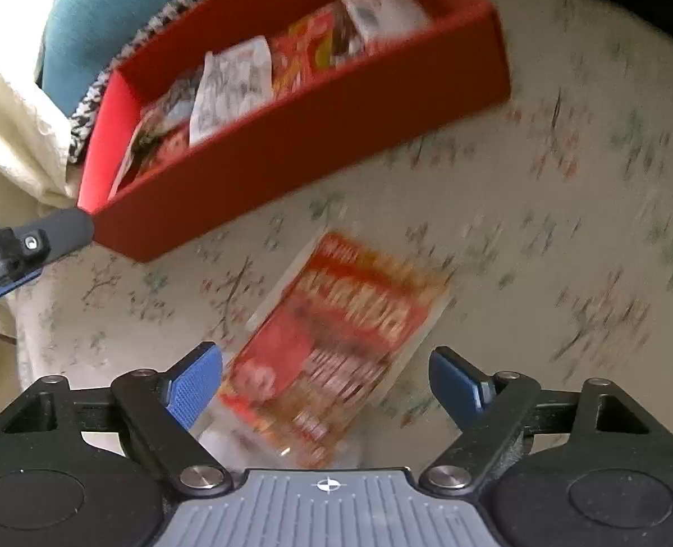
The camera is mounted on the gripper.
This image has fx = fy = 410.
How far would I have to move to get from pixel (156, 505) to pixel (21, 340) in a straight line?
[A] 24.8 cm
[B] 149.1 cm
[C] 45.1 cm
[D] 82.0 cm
[C] 45.1 cm
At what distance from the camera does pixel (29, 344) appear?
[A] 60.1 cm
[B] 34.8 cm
[B] 34.8 cm
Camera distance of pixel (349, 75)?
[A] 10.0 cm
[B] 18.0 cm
[B] 18.0 cm
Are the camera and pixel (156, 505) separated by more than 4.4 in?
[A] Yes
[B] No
[B] No
